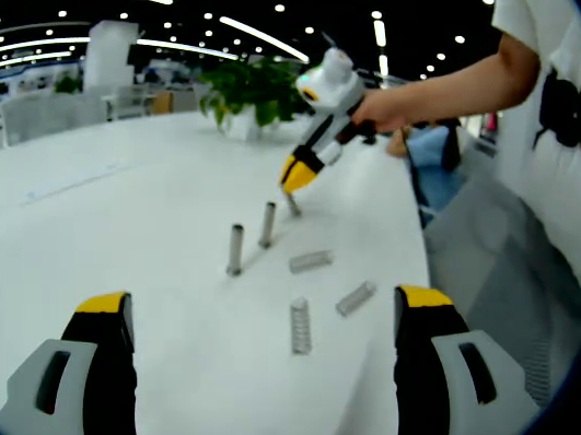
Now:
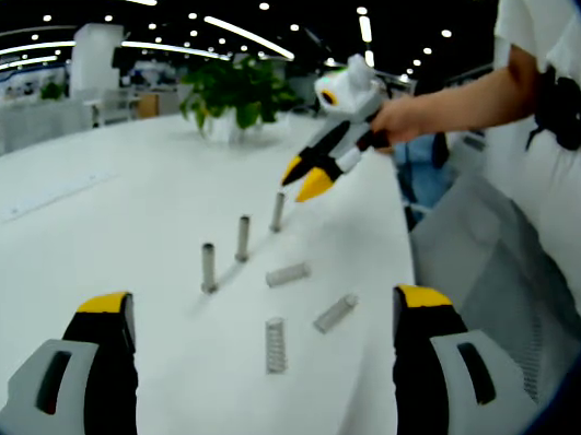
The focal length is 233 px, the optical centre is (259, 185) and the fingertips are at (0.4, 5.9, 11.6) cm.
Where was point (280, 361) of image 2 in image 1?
[305, 342]
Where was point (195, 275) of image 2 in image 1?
[219, 259]
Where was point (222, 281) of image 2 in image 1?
[247, 265]
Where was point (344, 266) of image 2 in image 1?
[363, 255]
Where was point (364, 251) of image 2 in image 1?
[382, 242]
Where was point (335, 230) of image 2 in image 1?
[353, 222]
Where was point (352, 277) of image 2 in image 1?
[372, 265]
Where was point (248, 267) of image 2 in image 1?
[272, 252]
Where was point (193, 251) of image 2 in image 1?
[216, 237]
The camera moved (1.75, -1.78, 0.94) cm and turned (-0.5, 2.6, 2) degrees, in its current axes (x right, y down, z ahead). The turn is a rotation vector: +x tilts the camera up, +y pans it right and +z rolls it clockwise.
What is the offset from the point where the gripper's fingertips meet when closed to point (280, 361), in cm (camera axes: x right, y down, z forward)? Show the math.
Same point in image 1: (305, 342)
Lens distortion: too large to triangulate
Depth ≈ 15.1 cm
Right of the camera ≈ 1.7 cm
Down from the camera ≈ 14.5 cm
Offset = (right, down, depth) − fingertips = (1.7, 14.5, 15.1) − (0.4, 5.9, 11.6) = (1.3, 8.6, 3.5) cm
If I closed now, would that point be between the fingertips? no
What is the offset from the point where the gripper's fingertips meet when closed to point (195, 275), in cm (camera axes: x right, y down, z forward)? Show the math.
Same point in image 1: (219, 259)
Lens distortion: too large to triangulate
Depth ≈ 23.3 cm
Right of the camera ≈ -7.0 cm
Down from the camera ≈ 9.9 cm
Offset = (right, down, depth) − fingertips = (-7.0, 9.9, 23.3) − (0.4, 5.9, 11.6) = (-7.4, 4.0, 11.7) cm
If I closed now, would that point be between the fingertips? no
